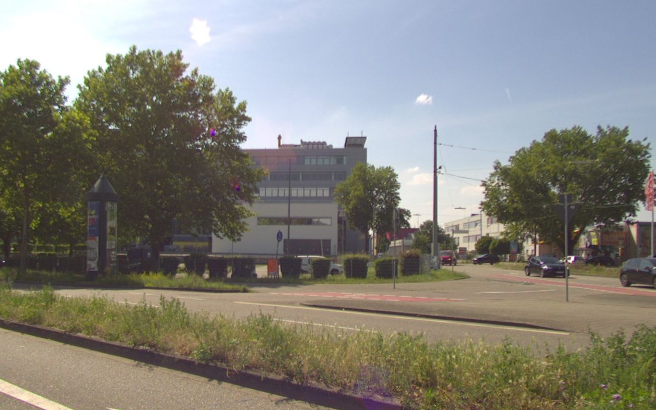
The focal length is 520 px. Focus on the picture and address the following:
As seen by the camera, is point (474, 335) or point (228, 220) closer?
point (474, 335)

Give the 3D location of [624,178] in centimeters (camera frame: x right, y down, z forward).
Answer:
(4265, -357, 8250)

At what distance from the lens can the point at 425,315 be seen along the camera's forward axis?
43.6 ft

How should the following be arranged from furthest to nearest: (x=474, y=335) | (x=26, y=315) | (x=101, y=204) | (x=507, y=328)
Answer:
(x=101, y=204), (x=507, y=328), (x=474, y=335), (x=26, y=315)

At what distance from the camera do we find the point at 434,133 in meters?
38.3

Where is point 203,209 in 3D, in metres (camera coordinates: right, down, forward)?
(-8.59, 0.28, 34.95)

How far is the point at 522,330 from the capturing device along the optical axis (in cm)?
1129

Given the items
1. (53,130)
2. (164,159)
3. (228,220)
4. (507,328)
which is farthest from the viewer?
(228,220)

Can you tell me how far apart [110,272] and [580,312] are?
741 inches

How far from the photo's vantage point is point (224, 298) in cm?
1921

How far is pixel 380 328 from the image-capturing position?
10.7 metres

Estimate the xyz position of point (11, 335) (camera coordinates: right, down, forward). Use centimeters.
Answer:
(-538, 214, 813)

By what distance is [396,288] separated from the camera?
25.8m

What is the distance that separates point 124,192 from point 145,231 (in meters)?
7.43

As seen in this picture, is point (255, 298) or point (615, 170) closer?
point (255, 298)

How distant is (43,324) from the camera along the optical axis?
8.29m

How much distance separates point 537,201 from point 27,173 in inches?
2899

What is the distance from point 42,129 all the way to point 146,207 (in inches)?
290

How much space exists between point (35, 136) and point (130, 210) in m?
6.63

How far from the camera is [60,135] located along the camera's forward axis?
2754 cm

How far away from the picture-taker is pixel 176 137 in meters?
33.3

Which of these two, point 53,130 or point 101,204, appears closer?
point 101,204

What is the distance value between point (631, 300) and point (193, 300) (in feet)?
51.7
